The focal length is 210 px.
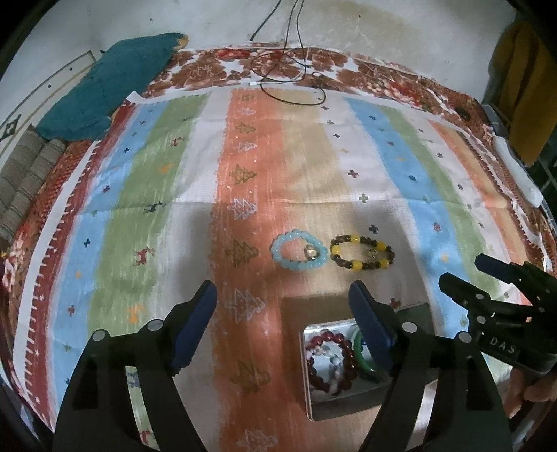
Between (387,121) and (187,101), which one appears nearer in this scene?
(187,101)

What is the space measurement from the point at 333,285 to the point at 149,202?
0.29m

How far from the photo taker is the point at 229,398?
0.531ft

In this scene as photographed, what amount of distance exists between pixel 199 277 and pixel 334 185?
0.803ft

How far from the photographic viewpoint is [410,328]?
0.239ft

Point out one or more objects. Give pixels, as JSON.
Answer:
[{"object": "blue bracelet", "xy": [298, 251]}]

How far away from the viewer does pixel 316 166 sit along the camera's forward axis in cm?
35.4

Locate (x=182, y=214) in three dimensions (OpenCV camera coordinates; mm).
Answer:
(-139, -21, 276)

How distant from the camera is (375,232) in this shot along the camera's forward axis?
29.5 centimetres

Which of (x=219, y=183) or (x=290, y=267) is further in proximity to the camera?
(x=219, y=183)

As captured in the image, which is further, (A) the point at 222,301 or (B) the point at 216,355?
(A) the point at 222,301

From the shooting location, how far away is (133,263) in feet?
0.77

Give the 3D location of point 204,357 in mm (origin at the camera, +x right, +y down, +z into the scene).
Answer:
(-80, 133, 183)

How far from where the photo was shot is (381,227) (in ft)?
0.98

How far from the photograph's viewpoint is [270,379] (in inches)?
7.14

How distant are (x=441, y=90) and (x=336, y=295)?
45.20 inches

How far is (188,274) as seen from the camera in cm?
23.4

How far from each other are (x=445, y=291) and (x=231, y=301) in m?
0.21
